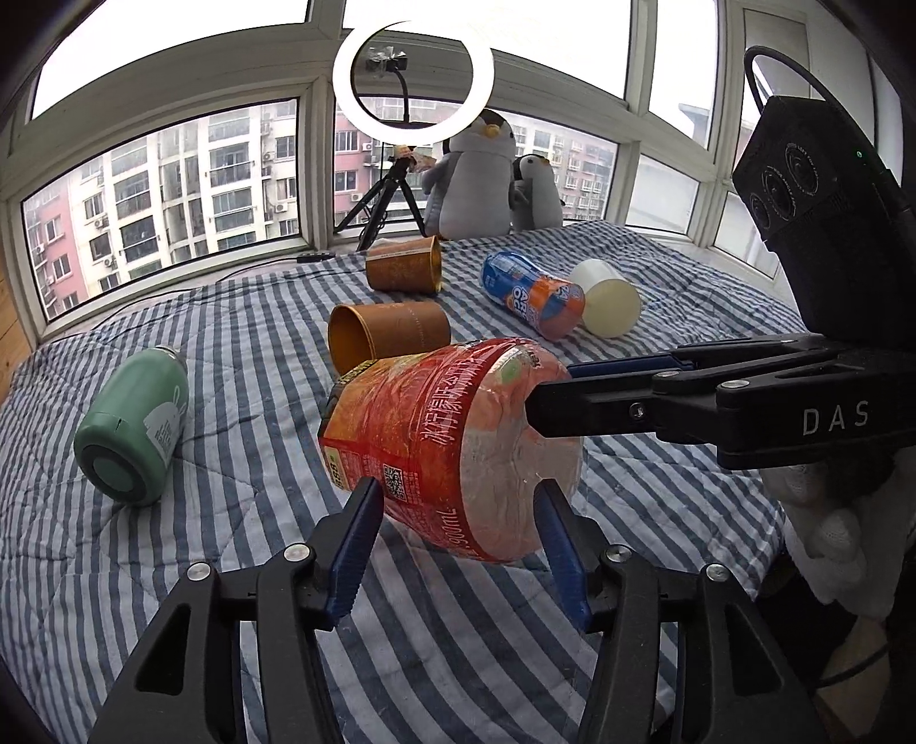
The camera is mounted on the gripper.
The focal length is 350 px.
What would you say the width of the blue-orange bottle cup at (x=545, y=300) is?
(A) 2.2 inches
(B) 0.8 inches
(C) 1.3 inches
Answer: A
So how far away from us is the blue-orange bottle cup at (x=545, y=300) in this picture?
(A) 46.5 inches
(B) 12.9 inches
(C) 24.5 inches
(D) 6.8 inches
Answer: B
